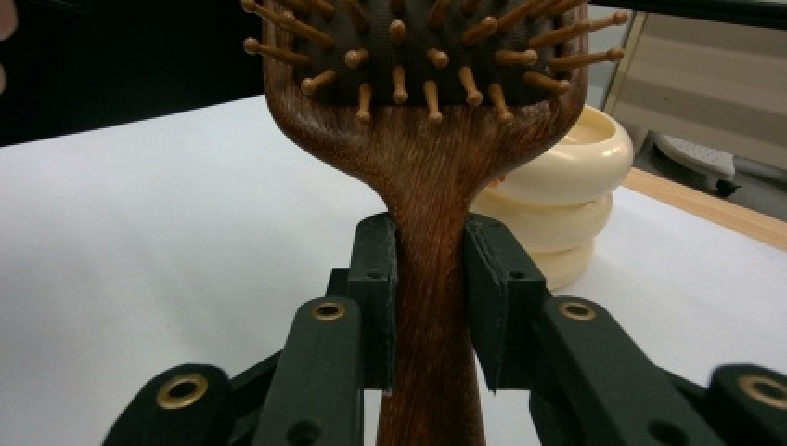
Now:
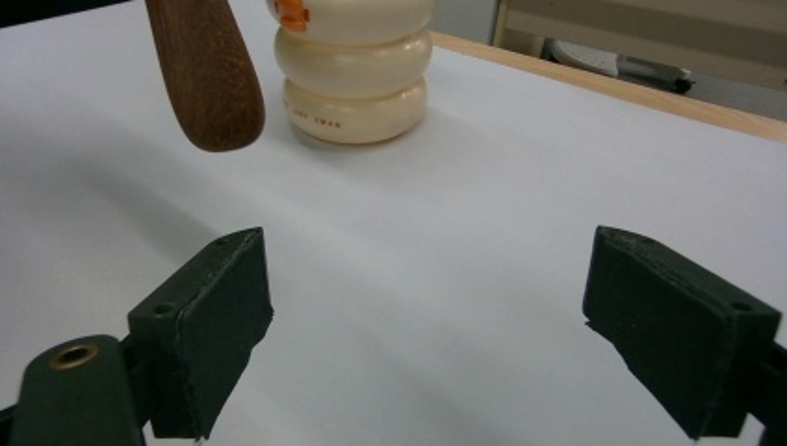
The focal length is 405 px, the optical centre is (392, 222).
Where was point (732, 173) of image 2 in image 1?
out of view
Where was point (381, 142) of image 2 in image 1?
hidden
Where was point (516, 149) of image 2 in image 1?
[696, 321]
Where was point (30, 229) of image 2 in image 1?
[204, 349]
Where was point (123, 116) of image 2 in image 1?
[282, 221]
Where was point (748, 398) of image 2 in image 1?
on the gripper
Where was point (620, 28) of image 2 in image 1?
[746, 131]
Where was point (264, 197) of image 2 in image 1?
hidden
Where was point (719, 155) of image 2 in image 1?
out of view
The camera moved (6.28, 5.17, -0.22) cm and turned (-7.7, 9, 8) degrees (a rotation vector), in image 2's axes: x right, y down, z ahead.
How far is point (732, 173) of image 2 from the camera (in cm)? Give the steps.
In image 1: out of view, so can't triangulate
Estimated depth: about 26.0 cm
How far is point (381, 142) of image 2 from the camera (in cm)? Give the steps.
In image 1: hidden, so can't triangulate
Estimated depth: about 27.7 cm
